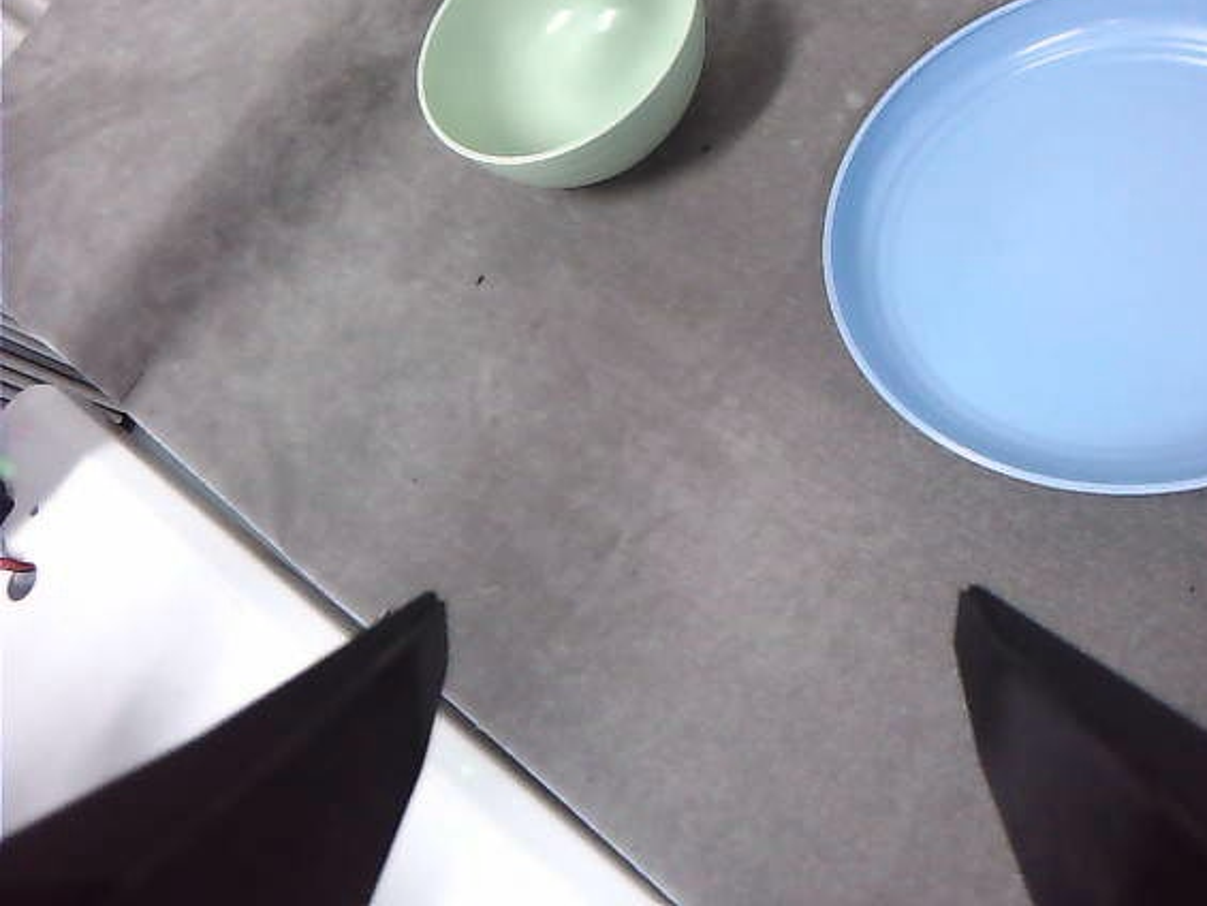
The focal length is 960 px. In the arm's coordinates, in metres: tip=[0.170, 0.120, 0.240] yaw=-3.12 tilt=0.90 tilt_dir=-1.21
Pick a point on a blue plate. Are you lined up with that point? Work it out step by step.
Blue plate: at (1122, 223)
Spot straight below the gripper: (969, 774)
Gap right in the picture ≈ 0.077 m
Gap up in the picture ≈ 0.184 m
Picture right, in the arm's axes = (cos(yaw), sin(yaw)) = (cos(-3.12), sin(-3.12)) = (-1.000, -0.022)
Picture up, in the arm's axes = (-sin(yaw), cos(yaw)) = (0.022, -1.000)
Move = gap right × picture right + gap up × picture up = 0.077 × (-1.000, -0.022) + 0.184 × (0.022, -1.000) = (-0.073, -0.186) m
Goal = tip + move = (0.170, 0.120) + (-0.073, -0.186) = (0.097, -0.066) m
Distance to move = √((-0.073)² + (-0.186)²) = 0.200 m
Lined up (within 0.02 m)? 0.200 ≥ 0.02, so no
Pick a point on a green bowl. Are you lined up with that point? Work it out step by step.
Green bowl: at (562, 43)
Spot straight below the gripper: (969, 774)
Gap right in the picture ≈ -0.151 m
Gap up in the picture ≈ 0.335 m
Picture right, in the arm's axes = (cos(yaw), sin(yaw)) = (cos(-3.12), sin(-3.12)) = (-1.000, -0.022)
Picture up, in the arm's axes = (-sin(yaw), cos(yaw)) = (0.022, -1.000)
Move = gap right × picture right + gap up × picture up = -0.151 × (-1.000, -0.022) + 0.335 × (0.022, -1.000) = (0.158, -0.332) m
Goal = tip + move = (0.170, 0.120) + (0.158, -0.332) = (0.328, -0.212) m
Distance to move = √(0.158² + (-0.332)²) = 0.368 m
Lined up (within 0.02 m)? 0.368 ≥ 0.02, so no
